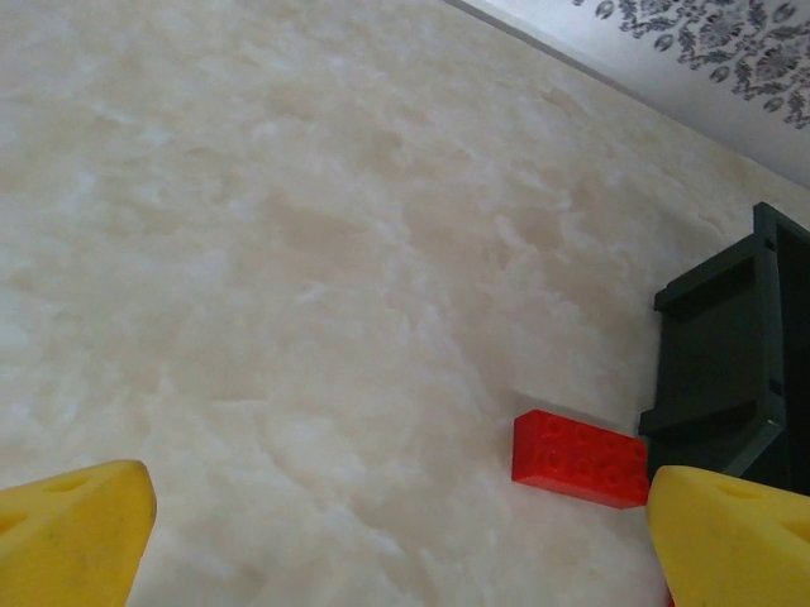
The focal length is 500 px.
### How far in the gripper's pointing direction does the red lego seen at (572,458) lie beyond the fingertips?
10.8 centimetres.

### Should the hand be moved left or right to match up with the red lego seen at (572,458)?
Right.

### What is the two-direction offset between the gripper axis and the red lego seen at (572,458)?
8.0 centimetres right, 9.3 centimetres down.

